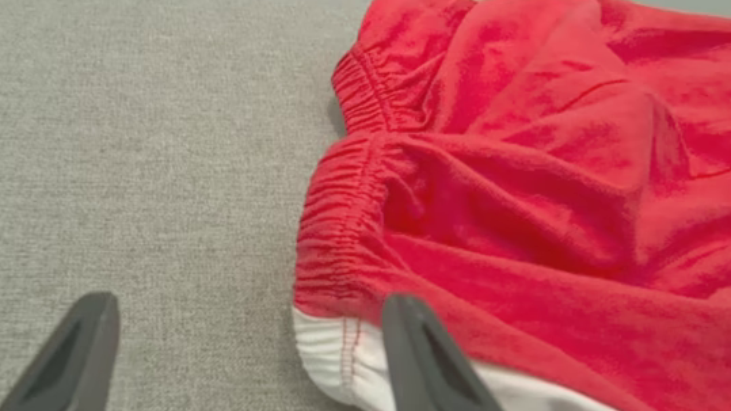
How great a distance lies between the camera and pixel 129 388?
0.151 metres

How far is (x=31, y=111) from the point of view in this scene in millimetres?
229

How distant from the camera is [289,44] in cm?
31.3

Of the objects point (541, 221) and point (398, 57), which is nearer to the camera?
point (541, 221)

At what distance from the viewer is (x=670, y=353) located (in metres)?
0.177

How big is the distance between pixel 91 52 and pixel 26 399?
229 mm

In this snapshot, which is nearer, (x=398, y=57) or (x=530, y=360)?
(x=530, y=360)

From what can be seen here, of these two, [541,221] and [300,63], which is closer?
[541,221]

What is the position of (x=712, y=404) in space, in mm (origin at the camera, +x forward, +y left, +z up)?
(176, -84, -49)

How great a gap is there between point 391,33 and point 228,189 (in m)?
0.094

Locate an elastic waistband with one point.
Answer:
[346, 205]

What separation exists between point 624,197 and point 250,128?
4.95 inches

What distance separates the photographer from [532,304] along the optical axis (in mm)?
176

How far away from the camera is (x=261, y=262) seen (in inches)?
7.58

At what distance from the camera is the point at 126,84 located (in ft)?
0.836

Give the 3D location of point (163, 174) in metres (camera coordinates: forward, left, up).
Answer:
(0.215, 0.067, 0.011)

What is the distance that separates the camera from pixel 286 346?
17.2 cm

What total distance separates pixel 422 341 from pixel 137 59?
222mm
